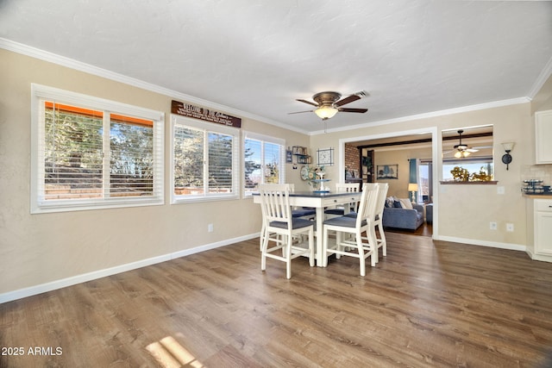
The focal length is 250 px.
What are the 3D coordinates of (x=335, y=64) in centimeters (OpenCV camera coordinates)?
(65, -131, 268)

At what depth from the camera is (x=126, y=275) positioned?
9.33 feet

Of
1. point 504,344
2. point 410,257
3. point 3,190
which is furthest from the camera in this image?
point 410,257

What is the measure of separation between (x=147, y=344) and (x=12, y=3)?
2.60 meters

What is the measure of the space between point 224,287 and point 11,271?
6.36 ft

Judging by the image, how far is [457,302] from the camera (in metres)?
2.14

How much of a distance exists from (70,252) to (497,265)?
497 centimetres

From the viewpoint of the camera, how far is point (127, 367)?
142 cm

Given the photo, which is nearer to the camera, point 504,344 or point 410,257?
point 504,344

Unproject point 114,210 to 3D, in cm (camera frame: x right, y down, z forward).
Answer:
(-191, 32, 290)

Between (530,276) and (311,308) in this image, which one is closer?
(311,308)

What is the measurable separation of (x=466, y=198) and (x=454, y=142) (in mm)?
4095

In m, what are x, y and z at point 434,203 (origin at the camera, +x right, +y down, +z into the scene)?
(2.91, 0.36, 4.52)

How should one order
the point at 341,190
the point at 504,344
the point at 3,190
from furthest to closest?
the point at 341,190 → the point at 3,190 → the point at 504,344

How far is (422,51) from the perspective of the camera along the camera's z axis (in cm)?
242

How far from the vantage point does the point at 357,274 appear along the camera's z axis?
2816mm

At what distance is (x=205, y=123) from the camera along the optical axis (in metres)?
3.88

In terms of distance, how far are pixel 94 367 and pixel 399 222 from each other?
18.2ft

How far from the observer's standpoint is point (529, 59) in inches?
102

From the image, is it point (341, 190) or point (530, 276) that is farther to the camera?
point (341, 190)

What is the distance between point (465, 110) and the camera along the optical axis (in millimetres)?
4211

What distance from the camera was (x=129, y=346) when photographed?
1.61m

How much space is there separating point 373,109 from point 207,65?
2.94m
